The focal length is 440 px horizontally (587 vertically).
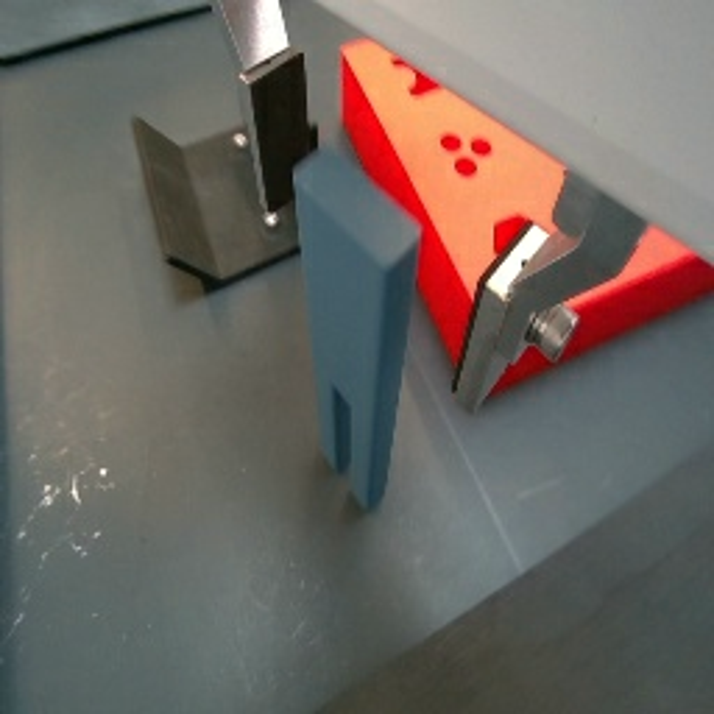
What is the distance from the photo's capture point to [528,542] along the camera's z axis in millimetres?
232

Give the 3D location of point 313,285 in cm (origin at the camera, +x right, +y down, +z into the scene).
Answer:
(-1.2, -1.8, 15.0)

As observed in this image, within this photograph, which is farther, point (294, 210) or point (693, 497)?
point (294, 210)

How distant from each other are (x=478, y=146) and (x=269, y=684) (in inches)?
10.76

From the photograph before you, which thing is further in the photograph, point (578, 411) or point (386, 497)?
point (578, 411)

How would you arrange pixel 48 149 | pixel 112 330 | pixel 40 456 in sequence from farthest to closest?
pixel 48 149 → pixel 112 330 → pixel 40 456

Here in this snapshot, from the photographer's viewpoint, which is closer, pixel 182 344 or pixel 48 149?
pixel 182 344

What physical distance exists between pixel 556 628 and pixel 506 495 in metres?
0.065

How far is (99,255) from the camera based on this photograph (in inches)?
12.46

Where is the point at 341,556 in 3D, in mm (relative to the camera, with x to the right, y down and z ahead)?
(-4, 79, 229)

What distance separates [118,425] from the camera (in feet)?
0.852

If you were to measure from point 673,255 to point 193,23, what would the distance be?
45.7 cm

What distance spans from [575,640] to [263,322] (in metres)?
0.216

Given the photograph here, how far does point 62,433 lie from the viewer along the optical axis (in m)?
0.257

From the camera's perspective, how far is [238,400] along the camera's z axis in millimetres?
267

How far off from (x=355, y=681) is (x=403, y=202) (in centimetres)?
21.7

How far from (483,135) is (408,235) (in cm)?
21.3

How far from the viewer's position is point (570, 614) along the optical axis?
188mm

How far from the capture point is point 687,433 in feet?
0.846

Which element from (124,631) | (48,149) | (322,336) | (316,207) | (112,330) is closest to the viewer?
(316,207)

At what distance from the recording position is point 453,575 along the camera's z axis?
225 millimetres

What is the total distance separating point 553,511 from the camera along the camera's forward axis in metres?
0.238

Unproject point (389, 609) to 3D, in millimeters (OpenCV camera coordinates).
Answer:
(20, 95, 218)
